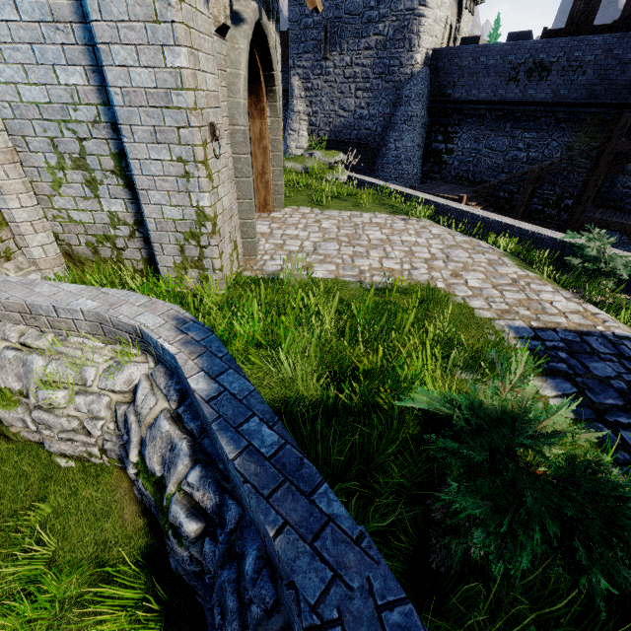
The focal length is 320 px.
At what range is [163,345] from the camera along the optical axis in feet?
9.94

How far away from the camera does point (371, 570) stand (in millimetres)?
1609

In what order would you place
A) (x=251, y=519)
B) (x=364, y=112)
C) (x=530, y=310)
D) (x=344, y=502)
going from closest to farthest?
(x=251, y=519), (x=344, y=502), (x=530, y=310), (x=364, y=112)

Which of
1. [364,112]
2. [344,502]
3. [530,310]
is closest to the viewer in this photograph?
[344,502]

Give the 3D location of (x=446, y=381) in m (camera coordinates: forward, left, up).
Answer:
(3.61, -1.49, -0.75)

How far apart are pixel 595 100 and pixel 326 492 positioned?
22330 mm

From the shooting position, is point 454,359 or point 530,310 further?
point 530,310

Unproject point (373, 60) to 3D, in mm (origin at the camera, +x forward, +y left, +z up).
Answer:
(19844, -3628, 16030)

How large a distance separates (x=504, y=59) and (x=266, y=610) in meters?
24.2

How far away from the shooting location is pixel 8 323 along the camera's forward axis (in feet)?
12.6

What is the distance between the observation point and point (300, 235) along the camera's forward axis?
7410 mm

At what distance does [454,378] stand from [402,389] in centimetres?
79

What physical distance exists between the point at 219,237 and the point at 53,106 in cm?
245

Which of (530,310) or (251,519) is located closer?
(251,519)

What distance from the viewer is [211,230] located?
4.48 m

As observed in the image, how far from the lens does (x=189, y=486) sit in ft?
8.25

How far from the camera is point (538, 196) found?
18766mm

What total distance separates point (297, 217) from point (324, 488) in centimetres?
758

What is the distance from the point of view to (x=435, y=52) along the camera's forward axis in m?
19.2

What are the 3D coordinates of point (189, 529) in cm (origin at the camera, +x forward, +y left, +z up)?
(239, 95, -162)

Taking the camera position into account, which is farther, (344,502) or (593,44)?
(593,44)

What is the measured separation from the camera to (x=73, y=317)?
3631 millimetres

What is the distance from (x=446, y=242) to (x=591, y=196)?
41.4ft
